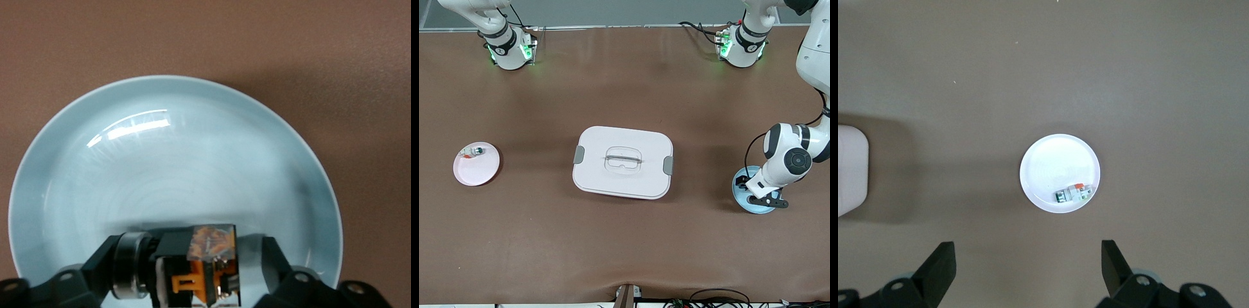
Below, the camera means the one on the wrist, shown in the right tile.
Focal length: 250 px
Query: Is the width of the white plate seen at column 1043, row 164 above 30cm?
Result: No
